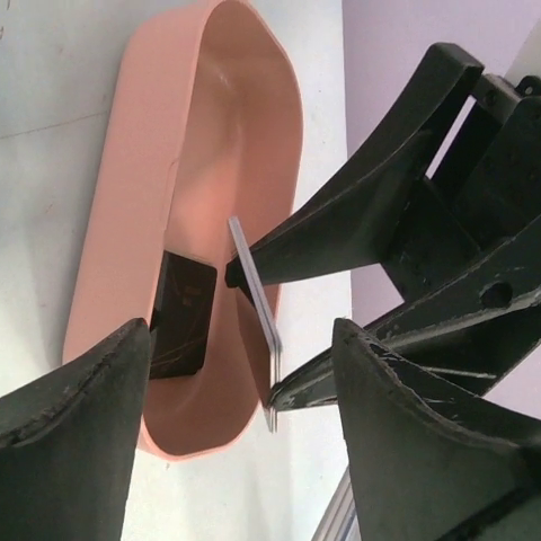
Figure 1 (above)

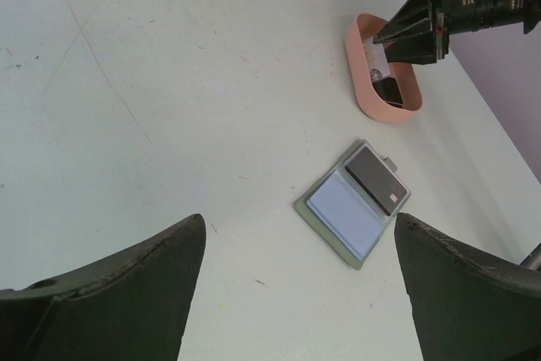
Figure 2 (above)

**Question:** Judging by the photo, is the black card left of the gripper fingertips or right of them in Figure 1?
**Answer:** left

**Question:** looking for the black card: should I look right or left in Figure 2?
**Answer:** right

